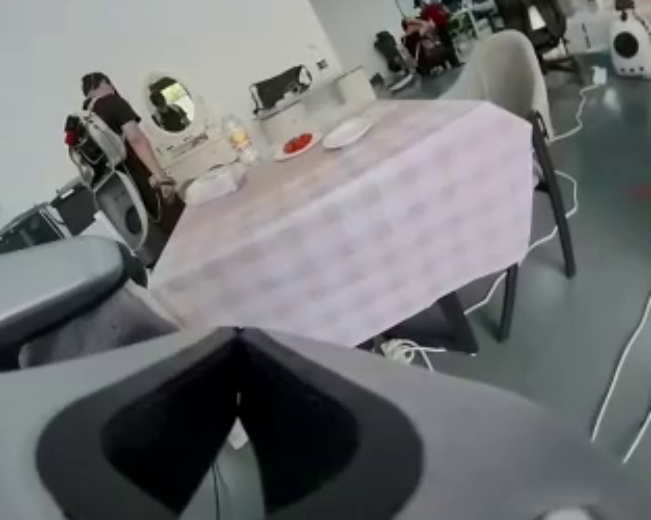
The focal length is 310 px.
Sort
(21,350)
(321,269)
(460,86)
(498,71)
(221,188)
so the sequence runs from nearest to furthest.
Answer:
(21,350), (321,269), (221,188), (498,71), (460,86)

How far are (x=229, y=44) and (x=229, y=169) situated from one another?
2283 millimetres

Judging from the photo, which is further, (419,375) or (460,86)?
(460,86)

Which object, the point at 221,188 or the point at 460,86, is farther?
the point at 460,86

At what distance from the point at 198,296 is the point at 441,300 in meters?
0.642

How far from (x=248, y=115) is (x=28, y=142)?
220.6cm

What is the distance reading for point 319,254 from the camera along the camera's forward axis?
531mm

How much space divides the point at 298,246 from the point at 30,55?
3299mm

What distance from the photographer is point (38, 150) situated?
2.026 metres

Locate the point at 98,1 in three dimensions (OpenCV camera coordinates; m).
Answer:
(-1.943, -2.232, 1.656)

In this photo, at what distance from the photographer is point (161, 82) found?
2207mm

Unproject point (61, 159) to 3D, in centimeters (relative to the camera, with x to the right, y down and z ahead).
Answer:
(-242.8, -81.6, 214.4)

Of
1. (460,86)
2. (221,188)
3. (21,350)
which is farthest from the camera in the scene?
(460,86)

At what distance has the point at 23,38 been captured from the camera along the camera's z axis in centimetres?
151.1

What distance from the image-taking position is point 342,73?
2.418m

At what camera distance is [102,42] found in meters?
1.842

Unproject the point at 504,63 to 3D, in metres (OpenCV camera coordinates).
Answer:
(0.598, -0.562, 0.838)

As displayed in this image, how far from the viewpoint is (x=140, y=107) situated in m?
2.222

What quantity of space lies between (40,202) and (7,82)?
49.85 inches

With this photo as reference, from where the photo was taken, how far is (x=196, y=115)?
2.452 metres

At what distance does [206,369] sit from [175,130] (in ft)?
9.670

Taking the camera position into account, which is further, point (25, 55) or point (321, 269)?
point (25, 55)

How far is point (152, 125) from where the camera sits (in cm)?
235.4
